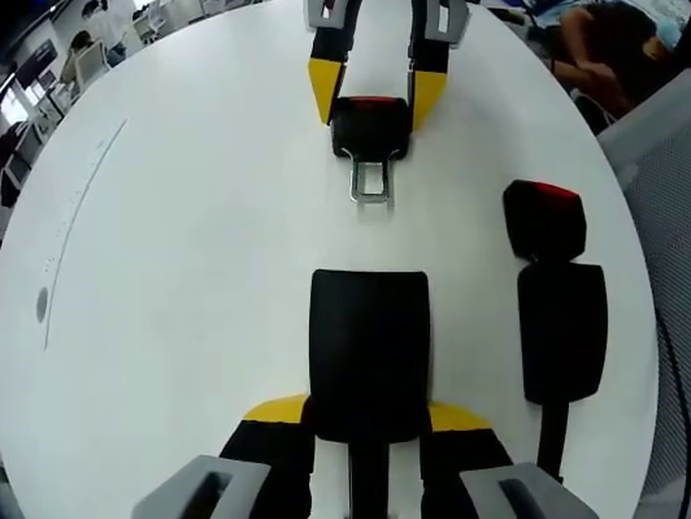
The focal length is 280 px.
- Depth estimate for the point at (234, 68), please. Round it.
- approx. 24 cm
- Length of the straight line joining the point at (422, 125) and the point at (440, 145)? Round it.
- approx. 2 cm
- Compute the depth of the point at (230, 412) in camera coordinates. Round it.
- approx. 12 cm
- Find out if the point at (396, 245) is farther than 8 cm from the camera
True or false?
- true
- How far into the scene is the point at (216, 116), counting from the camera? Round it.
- approx. 21 cm
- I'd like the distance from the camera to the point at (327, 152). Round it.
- approx. 18 cm
